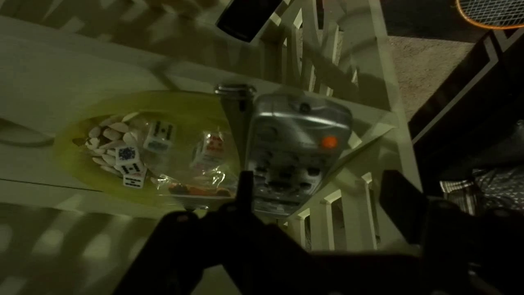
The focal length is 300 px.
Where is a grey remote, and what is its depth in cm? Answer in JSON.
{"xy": [292, 151], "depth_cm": 15.1}
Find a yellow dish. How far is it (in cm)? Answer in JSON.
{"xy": [94, 180], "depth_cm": 24.7}
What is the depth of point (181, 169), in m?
0.227
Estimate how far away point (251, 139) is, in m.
0.148
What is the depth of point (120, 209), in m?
0.337
